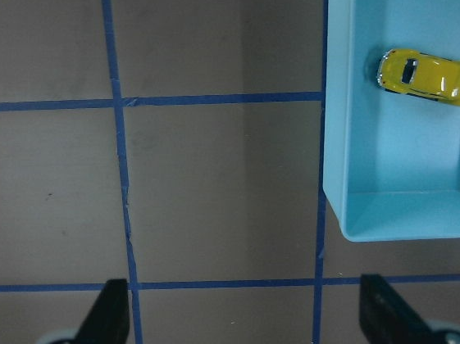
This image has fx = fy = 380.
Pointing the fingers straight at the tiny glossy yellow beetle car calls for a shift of 19.1 cm to the right and 11.5 cm up.
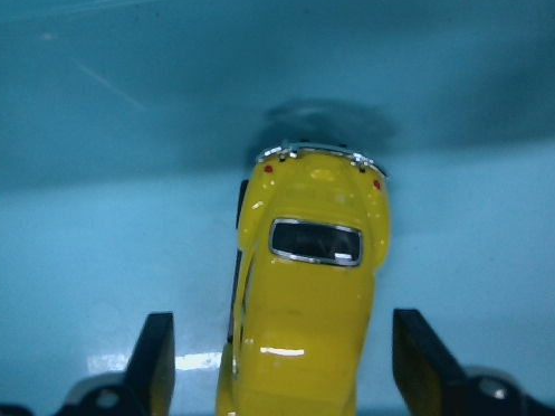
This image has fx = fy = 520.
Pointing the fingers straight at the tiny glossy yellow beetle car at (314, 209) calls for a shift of 0.7 cm to the right and 4.5 cm up.
